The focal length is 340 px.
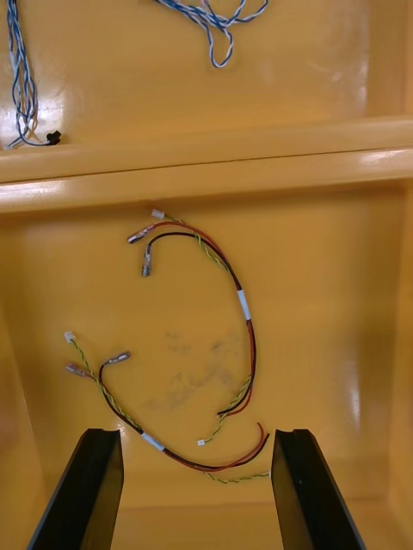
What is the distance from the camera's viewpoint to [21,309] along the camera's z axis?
257mm

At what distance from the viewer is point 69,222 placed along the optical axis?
23.9 cm

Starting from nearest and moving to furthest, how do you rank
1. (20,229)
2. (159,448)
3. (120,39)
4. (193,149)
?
(193,149), (120,39), (20,229), (159,448)

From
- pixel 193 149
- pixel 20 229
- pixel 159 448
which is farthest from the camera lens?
pixel 159 448

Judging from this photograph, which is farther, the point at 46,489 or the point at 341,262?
the point at 46,489

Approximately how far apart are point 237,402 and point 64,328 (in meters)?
0.147

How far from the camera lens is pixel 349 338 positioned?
25.8cm

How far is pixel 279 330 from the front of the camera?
257 millimetres

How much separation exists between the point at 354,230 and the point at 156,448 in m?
0.233

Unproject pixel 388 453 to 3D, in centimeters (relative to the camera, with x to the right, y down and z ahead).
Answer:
(15.8, 14.9, 28.0)

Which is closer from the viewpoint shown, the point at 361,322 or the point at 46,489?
the point at 361,322

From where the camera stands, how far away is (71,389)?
0.892 ft

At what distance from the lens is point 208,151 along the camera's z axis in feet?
0.549

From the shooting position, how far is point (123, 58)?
0.704 feet

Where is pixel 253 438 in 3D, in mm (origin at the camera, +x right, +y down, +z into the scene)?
(45, 136, 280)

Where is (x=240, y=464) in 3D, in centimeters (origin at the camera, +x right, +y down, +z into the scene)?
(3.5, 16.1, 28.5)

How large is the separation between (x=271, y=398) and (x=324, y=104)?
0.715 ft

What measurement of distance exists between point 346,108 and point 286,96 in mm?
41

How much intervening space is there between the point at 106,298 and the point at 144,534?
203mm

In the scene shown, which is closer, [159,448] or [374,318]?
[374,318]

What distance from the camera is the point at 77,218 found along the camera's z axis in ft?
0.782

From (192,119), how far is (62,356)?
0.200m

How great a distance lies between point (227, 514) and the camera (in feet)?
0.955
